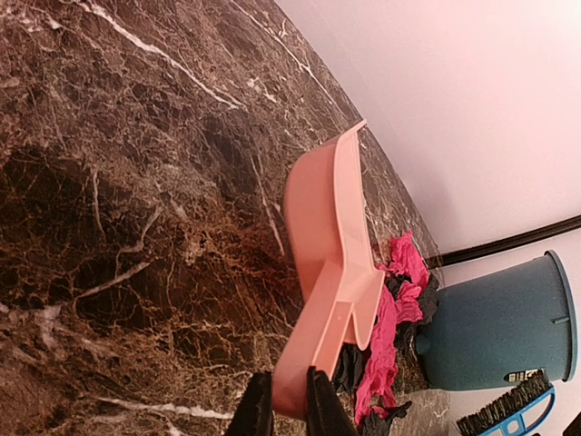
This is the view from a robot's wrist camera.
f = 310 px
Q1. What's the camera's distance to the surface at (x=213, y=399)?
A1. About 16.1 centimetres from the camera.

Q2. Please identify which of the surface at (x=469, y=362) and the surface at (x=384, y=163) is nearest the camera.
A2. The surface at (x=469, y=362), by the look of it.

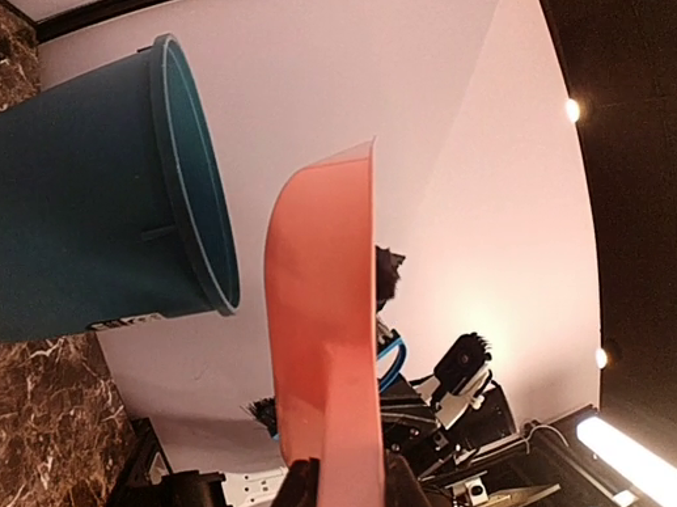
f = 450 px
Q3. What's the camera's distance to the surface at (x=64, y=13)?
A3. About 60.2 centimetres from the camera.

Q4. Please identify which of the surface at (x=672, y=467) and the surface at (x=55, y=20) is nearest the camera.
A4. The surface at (x=672, y=467), by the look of it.

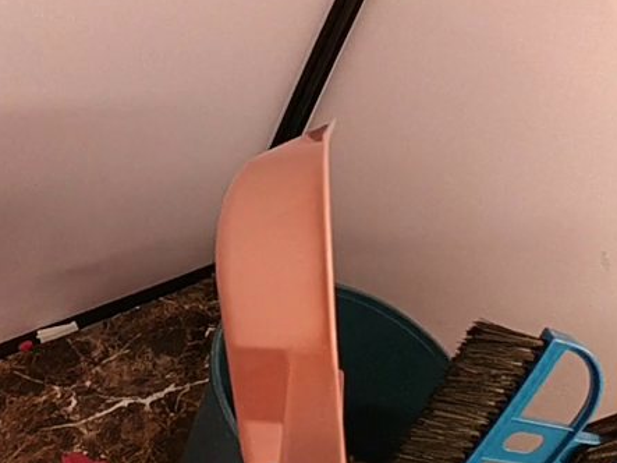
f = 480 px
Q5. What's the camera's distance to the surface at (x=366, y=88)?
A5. About 69.3 centimetres from the camera.

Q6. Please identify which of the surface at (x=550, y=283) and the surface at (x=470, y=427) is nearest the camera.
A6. The surface at (x=470, y=427), by the look of it.

